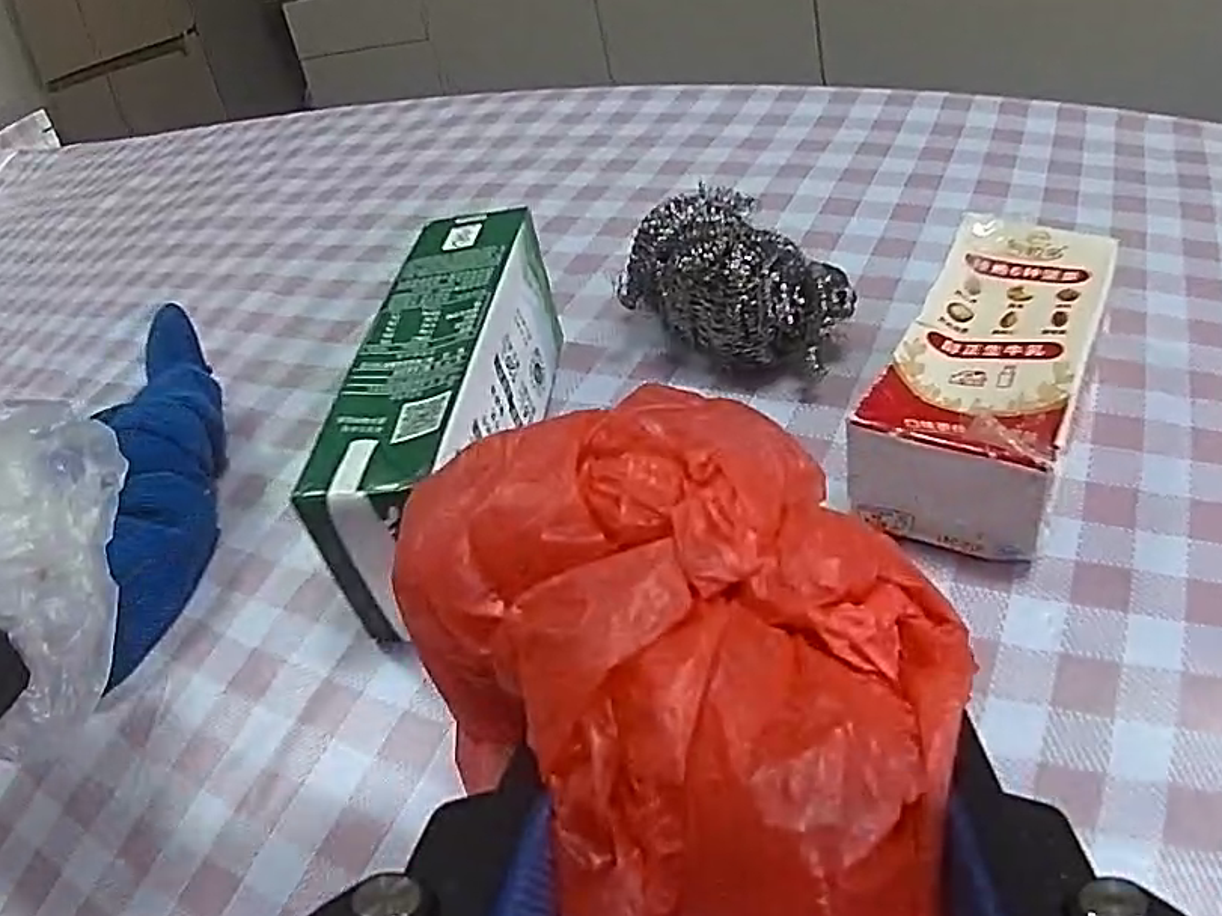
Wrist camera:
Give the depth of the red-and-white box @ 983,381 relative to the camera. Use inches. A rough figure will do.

About 9 in

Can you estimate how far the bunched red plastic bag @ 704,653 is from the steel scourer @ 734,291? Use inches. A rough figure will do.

About 7 in

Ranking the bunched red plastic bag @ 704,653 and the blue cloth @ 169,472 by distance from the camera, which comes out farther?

The blue cloth

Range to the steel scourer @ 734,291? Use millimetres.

About 268 mm

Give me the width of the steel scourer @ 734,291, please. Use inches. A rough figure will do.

About 2 in

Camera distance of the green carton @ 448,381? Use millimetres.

About 217 mm

